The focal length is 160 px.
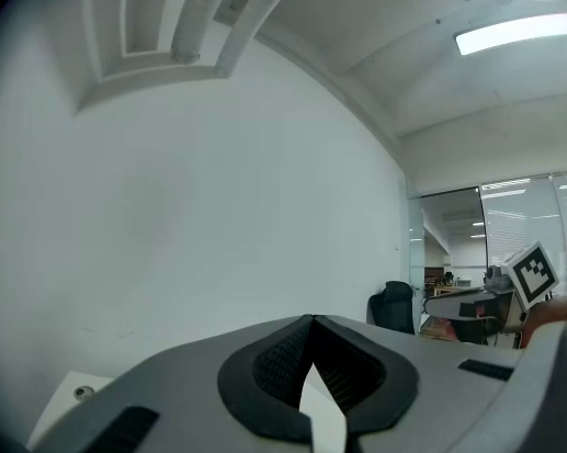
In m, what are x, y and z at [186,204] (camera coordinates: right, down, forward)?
(-0.339, -0.078, 0.555)

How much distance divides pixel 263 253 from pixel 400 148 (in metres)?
2.840

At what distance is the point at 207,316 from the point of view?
0.536m

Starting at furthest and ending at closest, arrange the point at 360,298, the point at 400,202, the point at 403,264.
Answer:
1. the point at 400,202
2. the point at 403,264
3. the point at 360,298

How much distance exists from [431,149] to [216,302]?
304.3 centimetres

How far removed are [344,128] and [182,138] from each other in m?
1.117

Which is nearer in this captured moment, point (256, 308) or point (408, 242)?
point (256, 308)

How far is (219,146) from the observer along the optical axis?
0.635m

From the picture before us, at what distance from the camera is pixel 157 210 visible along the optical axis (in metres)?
0.502

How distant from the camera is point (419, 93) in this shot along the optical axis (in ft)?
4.570

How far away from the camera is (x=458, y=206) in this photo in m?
3.442

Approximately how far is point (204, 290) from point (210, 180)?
39.7 centimetres

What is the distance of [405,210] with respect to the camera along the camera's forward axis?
5.401 ft

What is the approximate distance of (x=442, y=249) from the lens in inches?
165.64

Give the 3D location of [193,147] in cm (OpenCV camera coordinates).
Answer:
(-34.9, -29.9, 58.0)

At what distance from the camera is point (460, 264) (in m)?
4.255

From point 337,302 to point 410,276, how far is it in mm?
1290

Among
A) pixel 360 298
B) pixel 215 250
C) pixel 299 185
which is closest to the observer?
pixel 215 250

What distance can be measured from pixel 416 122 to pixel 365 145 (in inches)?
64.46

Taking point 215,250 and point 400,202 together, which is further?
point 400,202

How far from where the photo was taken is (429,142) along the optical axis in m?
1.774

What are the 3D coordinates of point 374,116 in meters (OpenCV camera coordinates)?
(1.209, -1.565, 1.857)

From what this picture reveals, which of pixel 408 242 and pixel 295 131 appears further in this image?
pixel 408 242
